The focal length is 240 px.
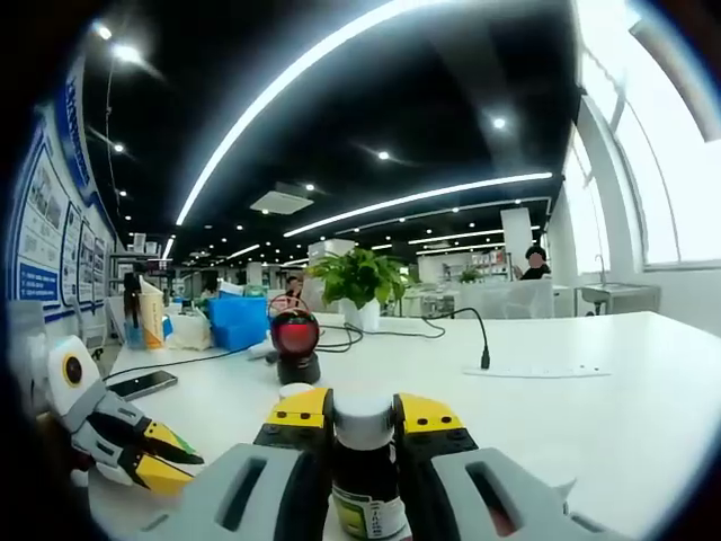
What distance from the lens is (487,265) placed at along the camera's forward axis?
4561 mm

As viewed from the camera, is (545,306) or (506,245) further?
(506,245)

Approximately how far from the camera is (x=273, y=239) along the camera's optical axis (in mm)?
5125

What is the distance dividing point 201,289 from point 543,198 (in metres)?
8.055

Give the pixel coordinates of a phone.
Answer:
(141, 384)

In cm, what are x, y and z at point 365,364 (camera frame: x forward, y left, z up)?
(49.7, 1.1, -19.2)

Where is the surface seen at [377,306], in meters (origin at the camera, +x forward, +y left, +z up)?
(0.896, -0.027, -0.110)

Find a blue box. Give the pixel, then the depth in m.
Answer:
[237, 320], 0.572 m

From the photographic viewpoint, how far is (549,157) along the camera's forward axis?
2.627m

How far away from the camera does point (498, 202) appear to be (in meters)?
4.267

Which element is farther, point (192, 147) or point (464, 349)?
point (192, 147)

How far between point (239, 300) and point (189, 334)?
202 millimetres

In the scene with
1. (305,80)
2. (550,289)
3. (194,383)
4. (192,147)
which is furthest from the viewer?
(192,147)

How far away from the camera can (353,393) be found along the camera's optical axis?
4.05 inches

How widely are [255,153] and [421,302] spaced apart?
336.6cm

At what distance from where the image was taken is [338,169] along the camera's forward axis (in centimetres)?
331.7

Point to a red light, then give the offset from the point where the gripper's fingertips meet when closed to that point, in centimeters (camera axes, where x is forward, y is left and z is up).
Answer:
(295, 336), offset (25.6, 13.9, -4.6)

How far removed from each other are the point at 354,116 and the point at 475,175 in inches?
88.81

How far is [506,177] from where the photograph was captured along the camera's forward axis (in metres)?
3.317

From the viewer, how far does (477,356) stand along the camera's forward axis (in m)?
0.467

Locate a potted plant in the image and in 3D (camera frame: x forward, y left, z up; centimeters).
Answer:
[358, 277], at (83.1, 4.2, -0.3)
